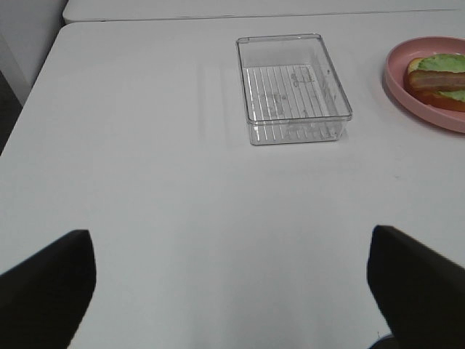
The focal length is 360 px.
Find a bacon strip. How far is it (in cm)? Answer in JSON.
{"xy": [422, 80], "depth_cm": 51.9}
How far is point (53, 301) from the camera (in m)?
0.095
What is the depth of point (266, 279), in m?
0.362
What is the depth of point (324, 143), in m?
0.484
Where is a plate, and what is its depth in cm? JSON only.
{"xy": [426, 46], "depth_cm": 59.6}
